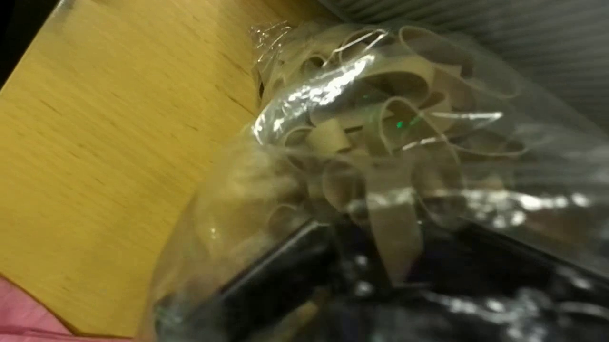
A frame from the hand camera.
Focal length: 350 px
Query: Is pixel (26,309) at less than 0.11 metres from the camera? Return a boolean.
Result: False
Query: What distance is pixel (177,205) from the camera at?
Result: About 0.253 metres
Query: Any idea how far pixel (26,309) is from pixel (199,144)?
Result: About 0.170 metres
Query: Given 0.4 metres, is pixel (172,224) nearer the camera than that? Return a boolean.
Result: True
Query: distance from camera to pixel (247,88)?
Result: About 0.240 metres
